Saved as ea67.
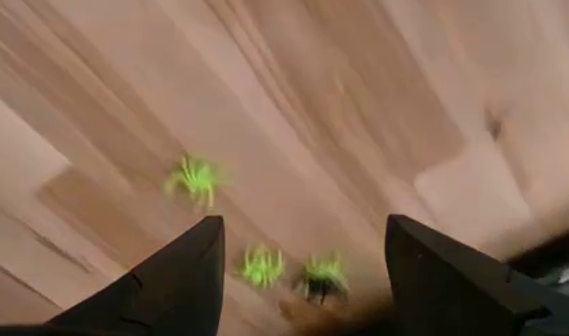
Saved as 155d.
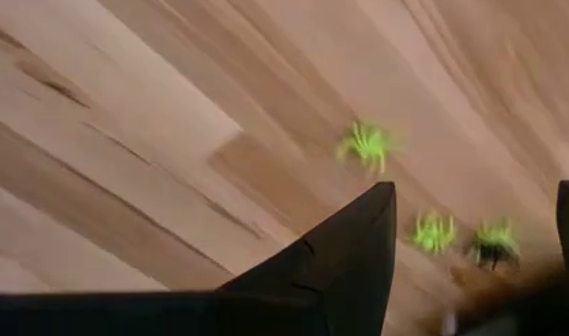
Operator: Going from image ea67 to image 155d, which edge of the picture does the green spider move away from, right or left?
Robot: left
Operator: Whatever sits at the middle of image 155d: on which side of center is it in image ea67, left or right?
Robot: left
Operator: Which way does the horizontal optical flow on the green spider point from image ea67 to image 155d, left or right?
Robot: right
